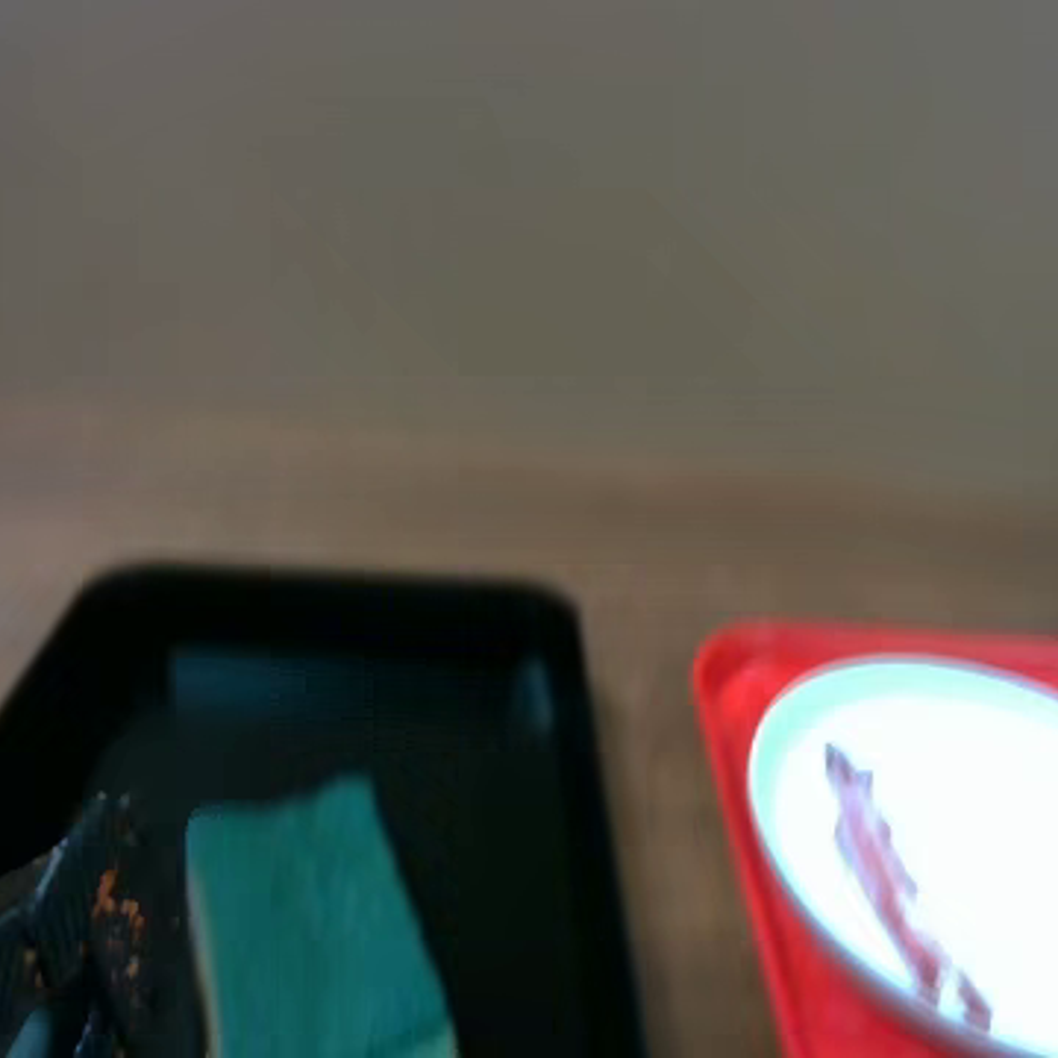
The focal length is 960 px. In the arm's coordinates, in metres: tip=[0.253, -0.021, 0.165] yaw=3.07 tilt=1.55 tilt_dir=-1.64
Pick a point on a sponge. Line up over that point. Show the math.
Sponge: pixel (315, 971)
Spot straight below the gripper: below the picture
Error right in the picture: about -0.061 m
Error up in the picture: about 0.090 m
Picture right, in the arm's axes = (cos(yaw), sin(yaw)) = (cos(3.07), sin(3.07)) = (-0.997, 0.072)
Picture up, in the arm's axes = (-sin(yaw), cos(yaw)) = (-0.072, -0.997)
Move = error right * picture right + error up * picture up = -0.061 * (-0.997, 0.072) + 0.090 * (-0.072, -0.997) = (0.054, -0.094) m
New position = tip + move = (0.253, -0.021) + (0.054, -0.094) = (0.307, -0.115) m
Distance to move = sqrt(0.054^2 + (-0.094)^2) = 0.108 m
Already lined up (within 0.02 m)? 0.108 >= 0.02, so no
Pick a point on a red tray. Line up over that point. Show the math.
Red tray: pixel (833, 1003)
Spot straight below the gripper: below the picture
Error right in the picture: about 0.084 m
Error up in the picture: about 0.120 m
Picture right, in the arm's axes = (cos(yaw), sin(yaw)) = (cos(3.07), sin(3.07)) = (-0.997, 0.072)
Picture up, in the arm's axes = (-sin(yaw), cos(yaw)) = (-0.072, -0.997)
Move = error right * picture right + error up * picture up = 0.084 * (-0.997, 0.072) + 0.120 * (-0.072, -0.997) = (-0.092, -0.114) m
New position = tip + move = (0.253, -0.021) + (-0.092, -0.114) = (0.161, -0.135) m
Distance to move = sqrt((-0.092)^2 + (-0.114)^2) = 0.146 m
Already lined up (within 0.02 m)? 0.146 >= 0.02, so no
